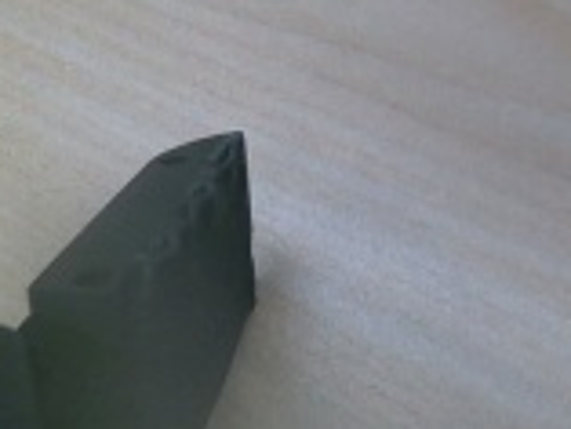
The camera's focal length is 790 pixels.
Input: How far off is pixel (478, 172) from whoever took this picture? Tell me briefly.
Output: Pixel (478, 172) sits about 11.2 cm away.
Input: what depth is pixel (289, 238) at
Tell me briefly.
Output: Somewhere near 11.3 cm.
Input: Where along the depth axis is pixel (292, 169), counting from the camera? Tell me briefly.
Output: Its depth is about 11.8 cm.
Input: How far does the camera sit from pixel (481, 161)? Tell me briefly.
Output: Around 11.3 cm.
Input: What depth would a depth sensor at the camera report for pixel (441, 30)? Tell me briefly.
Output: The camera is 12.3 cm from pixel (441, 30).
